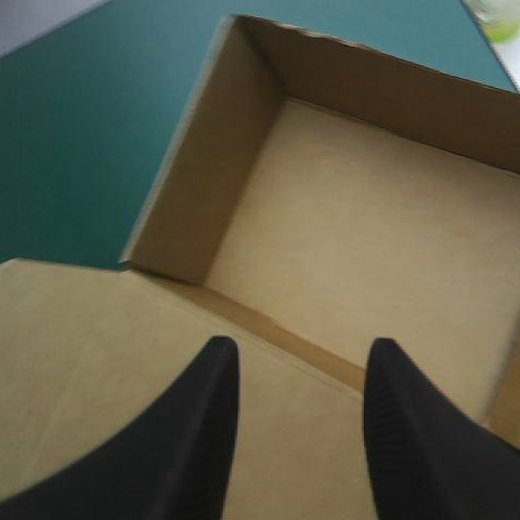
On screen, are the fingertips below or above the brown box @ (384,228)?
below
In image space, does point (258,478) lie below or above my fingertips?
below
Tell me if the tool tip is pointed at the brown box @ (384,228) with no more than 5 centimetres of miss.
nope
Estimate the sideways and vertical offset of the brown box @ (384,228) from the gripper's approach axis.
6.6 centimetres right, 6.8 centimetres down
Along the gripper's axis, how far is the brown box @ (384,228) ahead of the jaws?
28.4 centimetres
